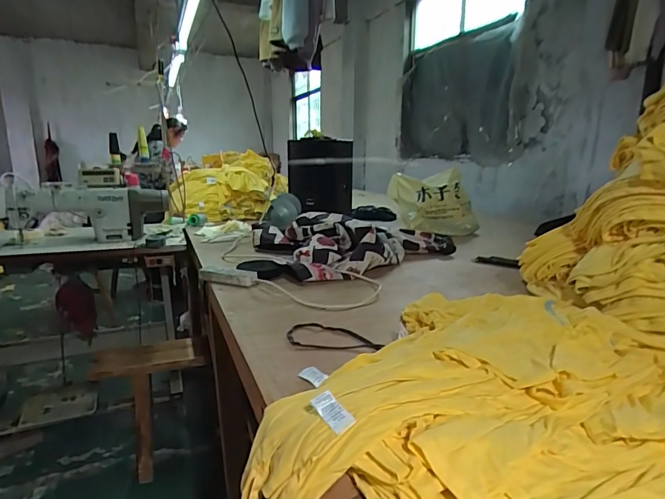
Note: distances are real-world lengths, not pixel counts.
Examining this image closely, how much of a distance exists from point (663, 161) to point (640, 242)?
0.147 m

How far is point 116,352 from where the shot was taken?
1.585 metres

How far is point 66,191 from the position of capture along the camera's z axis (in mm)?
1606

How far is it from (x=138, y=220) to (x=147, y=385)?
0.710 meters

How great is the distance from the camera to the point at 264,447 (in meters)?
0.537

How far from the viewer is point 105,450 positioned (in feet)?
5.471

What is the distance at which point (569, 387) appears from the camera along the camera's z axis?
59.1 cm

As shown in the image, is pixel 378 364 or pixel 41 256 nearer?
pixel 378 364

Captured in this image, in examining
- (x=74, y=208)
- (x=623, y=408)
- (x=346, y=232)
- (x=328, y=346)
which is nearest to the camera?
(x=623, y=408)

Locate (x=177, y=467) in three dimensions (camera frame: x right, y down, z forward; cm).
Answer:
(-59.3, 83.4, 163.4)

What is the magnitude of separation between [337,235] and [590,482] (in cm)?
106.8

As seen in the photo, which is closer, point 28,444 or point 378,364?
point 378,364

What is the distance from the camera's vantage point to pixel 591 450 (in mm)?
508

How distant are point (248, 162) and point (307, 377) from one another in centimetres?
179.3

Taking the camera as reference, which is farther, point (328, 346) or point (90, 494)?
point (90, 494)

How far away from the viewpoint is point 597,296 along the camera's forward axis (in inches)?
32.30

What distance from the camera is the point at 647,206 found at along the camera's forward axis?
0.731 m

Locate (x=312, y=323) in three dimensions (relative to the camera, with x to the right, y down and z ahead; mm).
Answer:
(-43, 159, 917)

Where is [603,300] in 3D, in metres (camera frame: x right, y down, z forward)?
(0.512, 0.097, 0.808)

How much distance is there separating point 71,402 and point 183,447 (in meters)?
0.499

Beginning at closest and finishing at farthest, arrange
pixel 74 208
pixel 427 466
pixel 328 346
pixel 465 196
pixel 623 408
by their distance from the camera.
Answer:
1. pixel 427 466
2. pixel 623 408
3. pixel 328 346
4. pixel 74 208
5. pixel 465 196

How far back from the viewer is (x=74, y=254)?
5.198 ft

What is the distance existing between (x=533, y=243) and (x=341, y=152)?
3.272 feet
